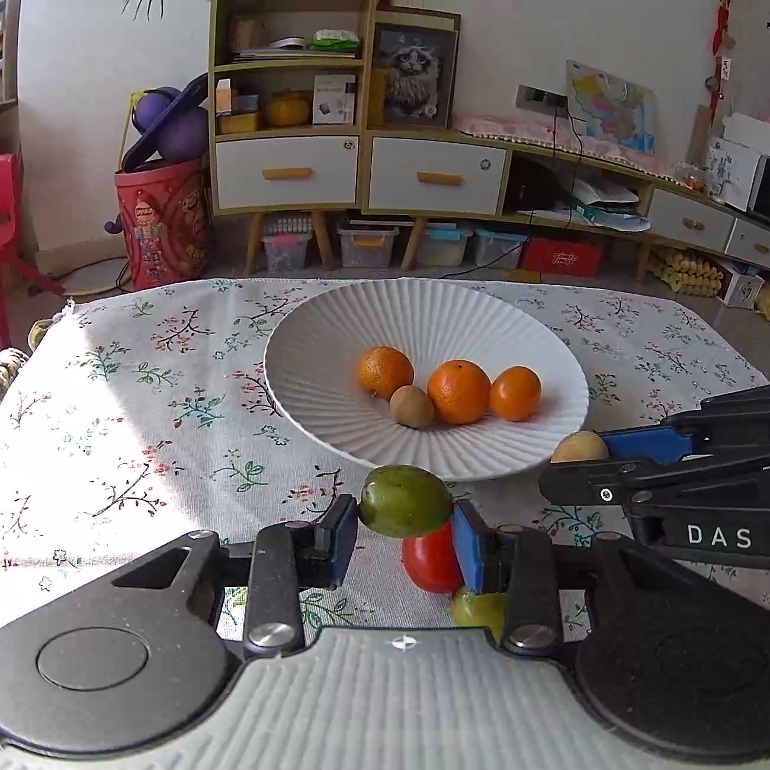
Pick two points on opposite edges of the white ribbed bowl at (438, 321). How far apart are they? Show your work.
Actual size ≈ 20.7 cm
Edges: (266, 349), (588, 406)
Apparent size = √((588 - 266)² + (406 - 349)²) = 327 px
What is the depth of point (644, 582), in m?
0.079
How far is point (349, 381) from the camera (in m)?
0.294
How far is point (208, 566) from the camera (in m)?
0.083
